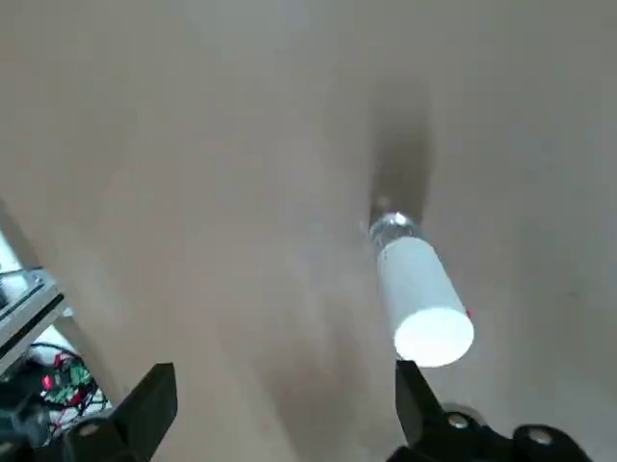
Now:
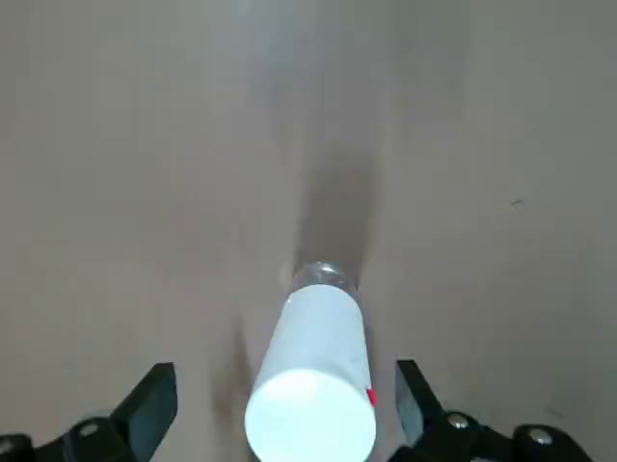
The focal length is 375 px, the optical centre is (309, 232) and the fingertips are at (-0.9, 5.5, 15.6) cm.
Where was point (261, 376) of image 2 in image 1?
[395, 320]
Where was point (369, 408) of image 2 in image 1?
[468, 320]
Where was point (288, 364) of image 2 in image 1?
[412, 307]
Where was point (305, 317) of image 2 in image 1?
[404, 267]
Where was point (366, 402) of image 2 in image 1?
[466, 317]
